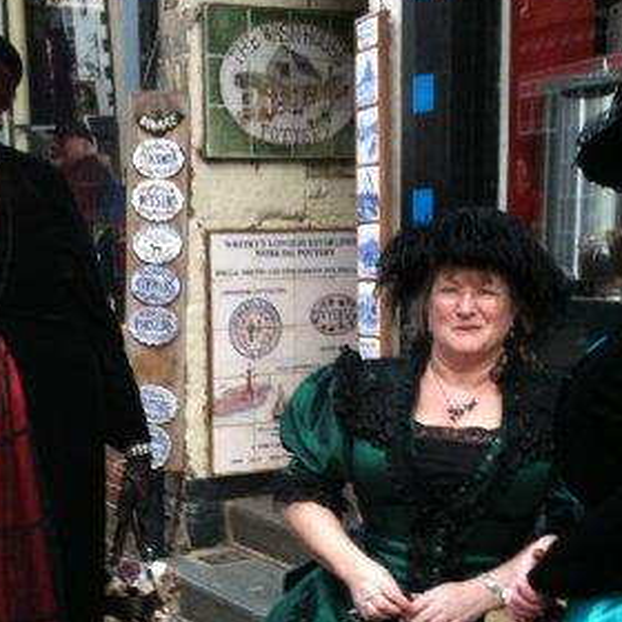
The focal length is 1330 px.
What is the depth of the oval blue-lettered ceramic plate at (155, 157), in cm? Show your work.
Edge pixels: (131, 158), (185, 158)
Actual span ≈ 21.5 cm
Span in the image = 185 - 131 = 54 px
Distance from the camera = focal length * actual span / span in the image = 1330 * 21.5 / 54 = 529.5 cm
